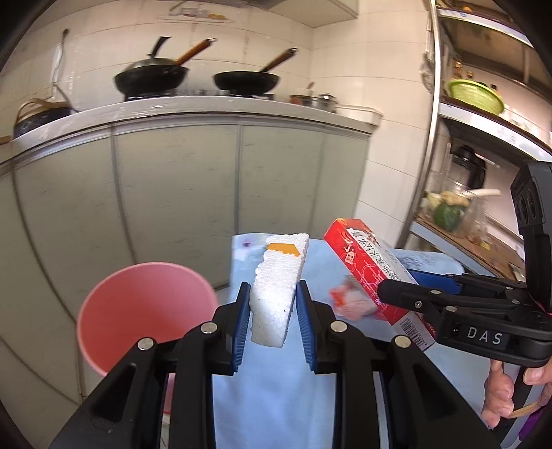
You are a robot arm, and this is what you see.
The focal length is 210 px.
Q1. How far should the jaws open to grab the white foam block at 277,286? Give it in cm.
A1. 2.5 centimetres

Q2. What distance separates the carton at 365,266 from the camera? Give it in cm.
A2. 15.9 centimetres

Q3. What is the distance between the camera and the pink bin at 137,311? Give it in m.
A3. 0.322 metres

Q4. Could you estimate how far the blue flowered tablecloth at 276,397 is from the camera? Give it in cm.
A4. 17.7 centimetres

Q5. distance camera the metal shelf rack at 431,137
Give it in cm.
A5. 45.1 centimetres

